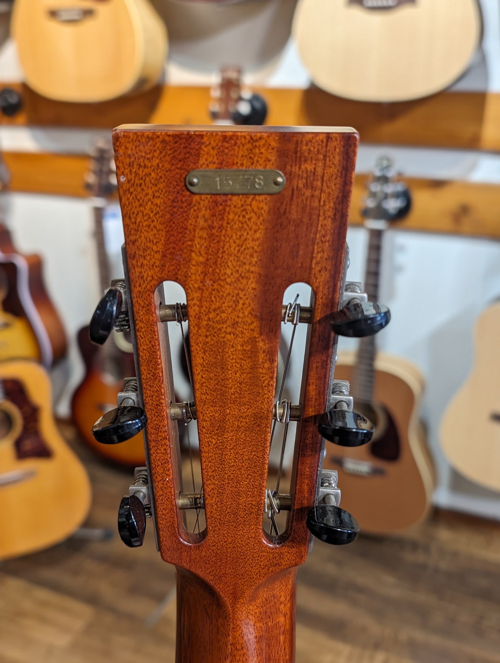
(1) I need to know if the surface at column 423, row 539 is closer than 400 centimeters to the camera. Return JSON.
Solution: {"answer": true}
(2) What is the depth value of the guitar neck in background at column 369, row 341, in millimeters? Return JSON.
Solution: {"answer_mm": 2218}
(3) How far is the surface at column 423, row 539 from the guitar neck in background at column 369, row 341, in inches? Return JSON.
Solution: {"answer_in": 27.5}
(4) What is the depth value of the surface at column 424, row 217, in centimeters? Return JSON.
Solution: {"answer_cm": 230.4}
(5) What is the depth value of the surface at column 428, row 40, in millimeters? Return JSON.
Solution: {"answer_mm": 1909}
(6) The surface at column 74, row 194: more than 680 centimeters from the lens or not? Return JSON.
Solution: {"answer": false}
